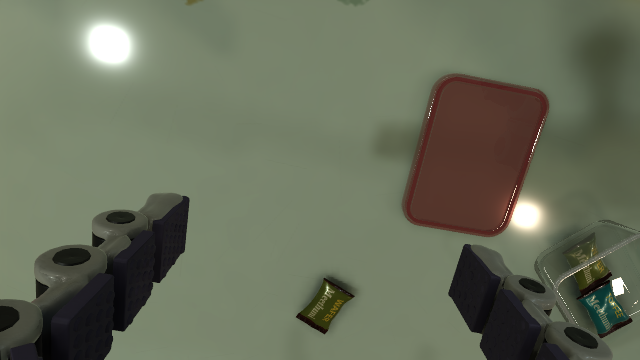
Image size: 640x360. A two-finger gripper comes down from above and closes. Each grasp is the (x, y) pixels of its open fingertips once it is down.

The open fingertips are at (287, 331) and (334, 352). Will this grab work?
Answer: No

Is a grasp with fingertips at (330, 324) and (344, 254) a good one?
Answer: No

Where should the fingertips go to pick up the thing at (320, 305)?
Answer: [[299, 293], [347, 316]]

